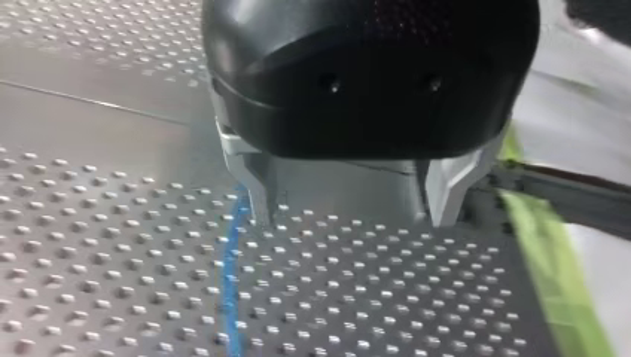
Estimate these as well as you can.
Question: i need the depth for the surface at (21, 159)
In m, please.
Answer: 0.314 m, roughly.

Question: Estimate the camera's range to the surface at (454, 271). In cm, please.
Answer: It's 35.2 cm away.

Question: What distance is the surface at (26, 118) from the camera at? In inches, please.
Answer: The surface at (26, 118) sits about 13.3 in away.

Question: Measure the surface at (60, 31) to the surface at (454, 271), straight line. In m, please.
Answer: About 0.403 m.

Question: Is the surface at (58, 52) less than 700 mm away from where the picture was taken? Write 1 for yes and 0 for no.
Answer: 1

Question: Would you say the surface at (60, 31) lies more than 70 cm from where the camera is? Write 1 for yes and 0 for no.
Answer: 0

